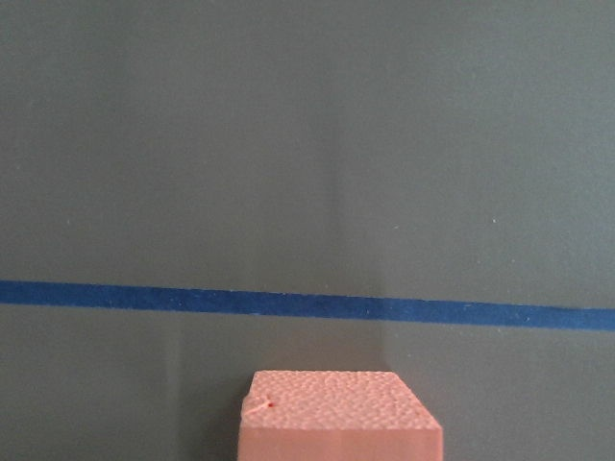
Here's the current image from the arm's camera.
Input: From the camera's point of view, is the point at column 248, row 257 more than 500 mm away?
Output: No.
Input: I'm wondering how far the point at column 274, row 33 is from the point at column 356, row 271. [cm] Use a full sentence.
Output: The distance of the point at column 356, row 271 from the point at column 274, row 33 is about 11.9 cm.
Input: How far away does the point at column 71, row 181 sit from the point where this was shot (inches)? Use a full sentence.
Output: From where the picture was taken, the point at column 71, row 181 is about 8.0 in away.
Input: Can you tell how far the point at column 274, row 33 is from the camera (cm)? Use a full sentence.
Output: The estimated depth of the point at column 274, row 33 from the camera is 21.1 cm.
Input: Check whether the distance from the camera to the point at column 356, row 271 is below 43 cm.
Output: Yes.
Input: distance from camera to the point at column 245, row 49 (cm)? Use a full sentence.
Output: The camera is separated from the point at column 245, row 49 by 21.0 cm.
